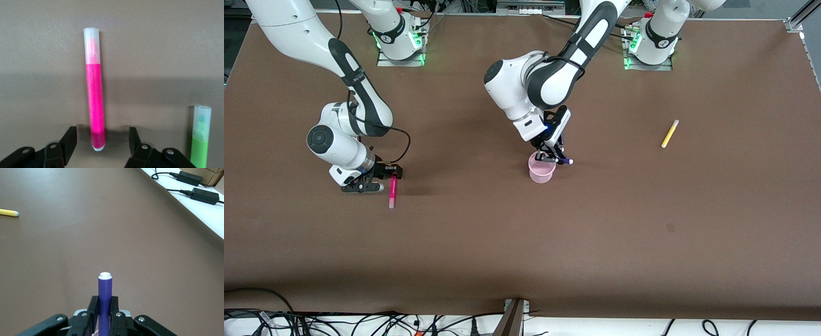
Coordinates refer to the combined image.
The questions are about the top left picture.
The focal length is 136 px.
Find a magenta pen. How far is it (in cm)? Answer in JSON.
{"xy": [95, 105], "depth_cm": 14.3}
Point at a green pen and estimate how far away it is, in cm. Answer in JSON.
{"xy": [200, 136], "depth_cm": 14.3}
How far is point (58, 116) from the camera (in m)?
0.16
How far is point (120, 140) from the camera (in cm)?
16.0
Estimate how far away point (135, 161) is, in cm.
8.9
